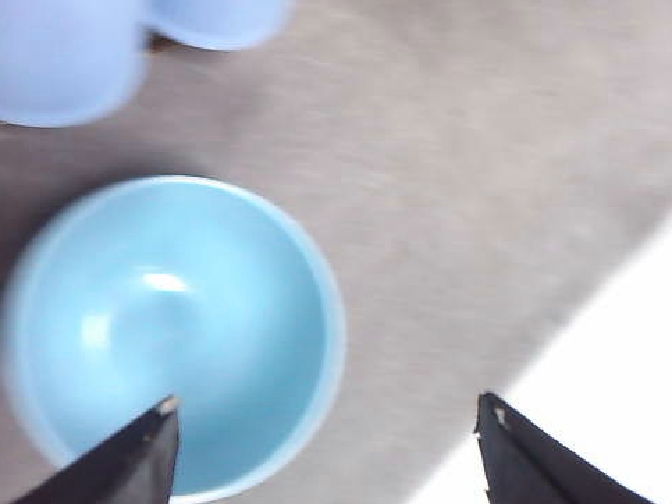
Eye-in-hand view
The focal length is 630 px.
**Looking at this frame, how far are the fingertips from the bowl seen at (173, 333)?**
Around 17.5 centimeters to the bowl seen at (173, 333).

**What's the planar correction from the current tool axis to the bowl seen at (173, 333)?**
Go 7.1 centimeters to the left and 5.7 centimeters down.

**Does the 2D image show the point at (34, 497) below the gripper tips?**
Yes.

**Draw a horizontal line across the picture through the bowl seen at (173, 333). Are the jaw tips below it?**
Yes.

